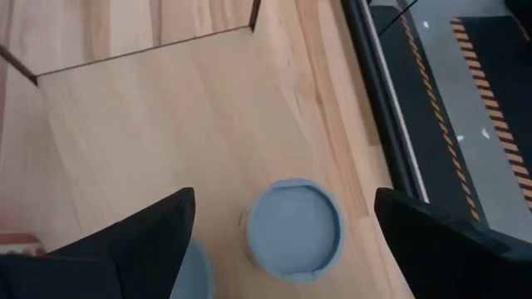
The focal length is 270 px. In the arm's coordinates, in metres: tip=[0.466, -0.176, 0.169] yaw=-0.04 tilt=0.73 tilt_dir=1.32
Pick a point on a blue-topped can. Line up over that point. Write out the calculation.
Blue-topped can: pixel (293, 228)
Spot straight below the gripper: (261, 216)
Offset right in the image ≈ 0.022 m
Offset up in the image ≈ -0.007 m
Image right, in the arm's axes = (cos(yaw), sin(yaw)) = (cos(-0.04), sin(-0.04)) = (0.999, -0.040)
Image up, in the arm's axes = (-sin(yaw), cos(yaw)) = (0.040, 0.999)
Move = offset right · image right + offset up · image up = 0.022 · (0.999, -0.040) + (-0.007) · (0.040, 0.999) = (0.022, -0.008) m
New position = tip + move = (0.466, -0.176) + (0.022, -0.008) = (0.488, -0.184) m
Length of the move = √(0.022² + (-0.008)²) = 0.023 m
Lined up to begin with (within 0.02 m)? 0.023 ≥ 0.02, so no
